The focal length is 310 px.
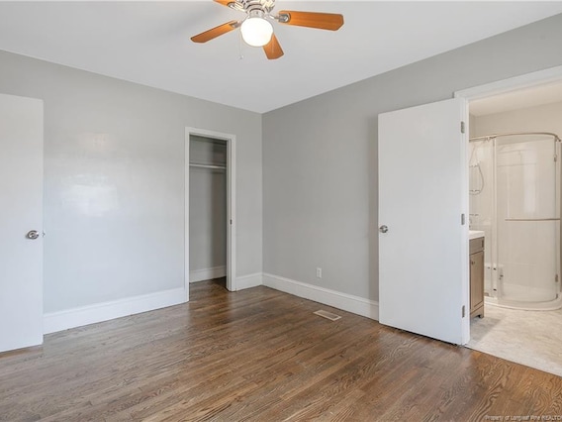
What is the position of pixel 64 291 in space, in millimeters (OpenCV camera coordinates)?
(-2183, 815, 3104)

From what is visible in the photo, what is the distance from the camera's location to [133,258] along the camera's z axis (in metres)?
3.56

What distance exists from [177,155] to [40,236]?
172cm

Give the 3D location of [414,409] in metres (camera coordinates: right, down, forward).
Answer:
(0.81, 1.21, 1.91)

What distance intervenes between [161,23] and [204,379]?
2685 millimetres

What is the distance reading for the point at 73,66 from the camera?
313 centimetres

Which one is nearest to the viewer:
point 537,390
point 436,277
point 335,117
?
point 537,390

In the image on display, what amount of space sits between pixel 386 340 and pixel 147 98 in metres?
3.65

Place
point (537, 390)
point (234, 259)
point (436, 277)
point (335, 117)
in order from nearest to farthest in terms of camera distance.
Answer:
point (537, 390), point (436, 277), point (335, 117), point (234, 259)

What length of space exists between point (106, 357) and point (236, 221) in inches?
95.6

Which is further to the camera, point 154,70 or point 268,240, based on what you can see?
point 268,240

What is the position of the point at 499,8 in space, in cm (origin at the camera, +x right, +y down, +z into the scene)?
(154, -143, 223)

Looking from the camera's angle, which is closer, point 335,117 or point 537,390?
point 537,390

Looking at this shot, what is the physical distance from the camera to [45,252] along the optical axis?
2985 mm

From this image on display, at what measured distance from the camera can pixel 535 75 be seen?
94.7 inches

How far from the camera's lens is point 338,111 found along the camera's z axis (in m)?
3.77

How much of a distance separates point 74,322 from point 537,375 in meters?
4.04

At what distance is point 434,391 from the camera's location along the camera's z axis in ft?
6.86

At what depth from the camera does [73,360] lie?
247 centimetres

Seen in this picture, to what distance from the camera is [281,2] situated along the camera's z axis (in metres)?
2.16

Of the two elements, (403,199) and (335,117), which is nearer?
(403,199)

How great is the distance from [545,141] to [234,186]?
404 cm

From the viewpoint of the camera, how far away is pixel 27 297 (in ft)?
8.79
